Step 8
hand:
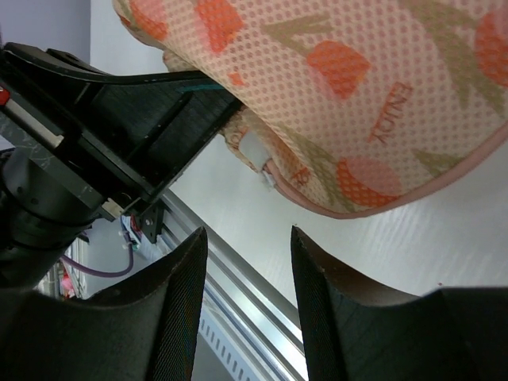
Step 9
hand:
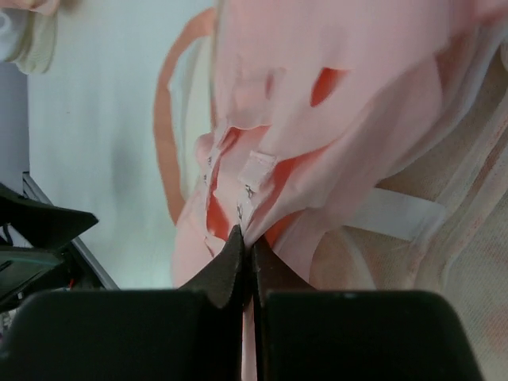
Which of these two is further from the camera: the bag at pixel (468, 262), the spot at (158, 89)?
The spot at (158, 89).

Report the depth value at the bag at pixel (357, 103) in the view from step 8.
4.3 in.

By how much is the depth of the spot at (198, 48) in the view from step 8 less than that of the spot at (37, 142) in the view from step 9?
18.6 in.

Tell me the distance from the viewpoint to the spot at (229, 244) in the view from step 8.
12.7 in.

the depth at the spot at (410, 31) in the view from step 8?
3.9 in.

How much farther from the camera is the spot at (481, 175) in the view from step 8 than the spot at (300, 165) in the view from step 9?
0.9 in.

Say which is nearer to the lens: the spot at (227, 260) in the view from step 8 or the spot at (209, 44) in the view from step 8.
The spot at (209, 44) in the view from step 8.

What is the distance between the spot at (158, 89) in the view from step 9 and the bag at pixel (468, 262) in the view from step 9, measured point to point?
11.0 in.

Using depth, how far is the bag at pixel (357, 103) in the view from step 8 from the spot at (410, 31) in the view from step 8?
1.1 in.

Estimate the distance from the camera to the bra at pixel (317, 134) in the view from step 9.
5.2 in.

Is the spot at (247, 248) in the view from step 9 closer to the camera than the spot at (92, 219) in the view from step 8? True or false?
True.

